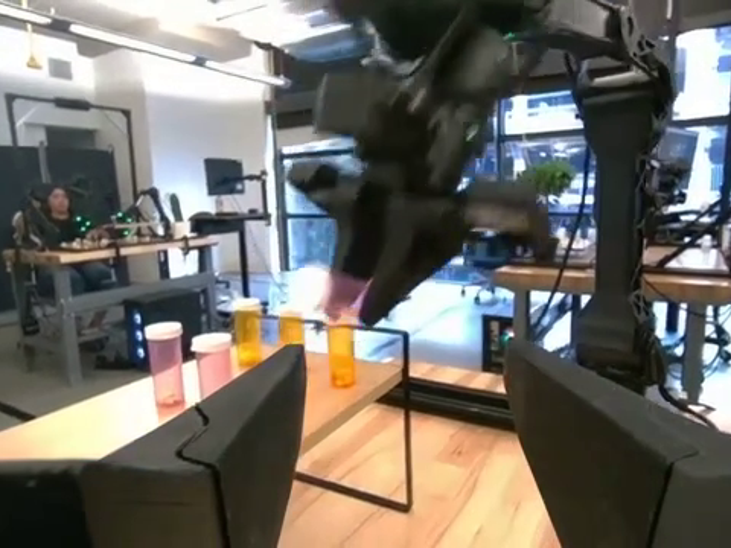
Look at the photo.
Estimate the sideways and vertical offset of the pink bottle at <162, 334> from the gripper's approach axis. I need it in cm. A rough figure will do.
16 cm to the left / 11 cm down
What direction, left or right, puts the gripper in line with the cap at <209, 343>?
left
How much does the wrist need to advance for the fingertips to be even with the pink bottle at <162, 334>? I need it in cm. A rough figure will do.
about 24 cm
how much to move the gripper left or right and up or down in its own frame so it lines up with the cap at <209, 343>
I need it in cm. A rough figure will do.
11 cm to the left / 10 cm down
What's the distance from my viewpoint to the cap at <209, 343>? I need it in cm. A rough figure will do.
about 34 cm
